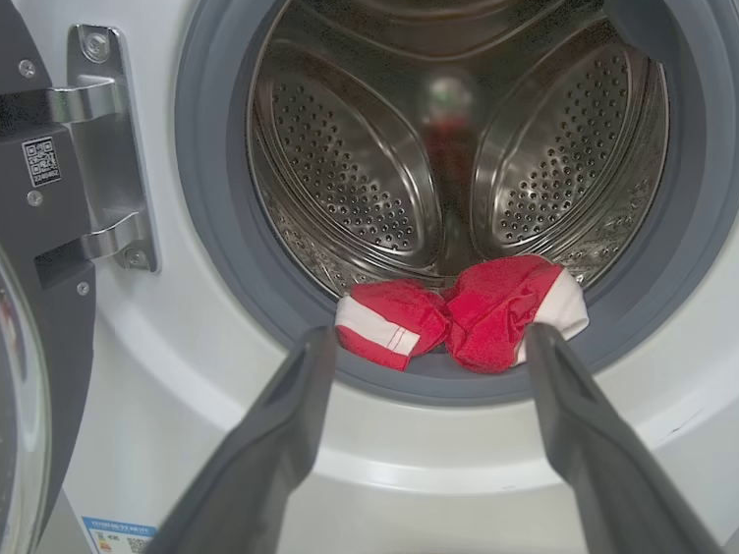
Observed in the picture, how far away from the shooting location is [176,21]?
26.3 cm

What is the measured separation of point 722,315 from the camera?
30.1 centimetres

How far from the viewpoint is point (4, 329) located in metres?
0.16

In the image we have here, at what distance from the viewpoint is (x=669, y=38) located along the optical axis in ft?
0.81

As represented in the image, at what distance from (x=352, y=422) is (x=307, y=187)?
1.329ft

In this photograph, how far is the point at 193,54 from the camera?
10.55 inches

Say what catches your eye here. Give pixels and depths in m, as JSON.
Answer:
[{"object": "metal hinge", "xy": [104, 152], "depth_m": 0.291}, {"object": "perforated steel drum", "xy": [351, 144], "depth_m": 0.662}]

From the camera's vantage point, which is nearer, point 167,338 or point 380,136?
point 167,338

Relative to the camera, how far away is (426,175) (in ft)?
2.16

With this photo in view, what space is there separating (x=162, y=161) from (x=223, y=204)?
0.136 ft

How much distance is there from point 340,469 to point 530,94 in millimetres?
477

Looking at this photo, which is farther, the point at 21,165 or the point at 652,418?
the point at 652,418

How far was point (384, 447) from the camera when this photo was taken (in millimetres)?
392

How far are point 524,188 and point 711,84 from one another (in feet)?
1.30

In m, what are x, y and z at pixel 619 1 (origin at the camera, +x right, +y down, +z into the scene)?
(0.141, -0.157, 0.257)

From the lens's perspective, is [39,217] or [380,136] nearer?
[39,217]

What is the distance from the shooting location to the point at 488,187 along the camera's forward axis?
638 millimetres

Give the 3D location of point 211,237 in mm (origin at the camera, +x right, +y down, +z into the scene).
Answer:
(-99, -25, 318)
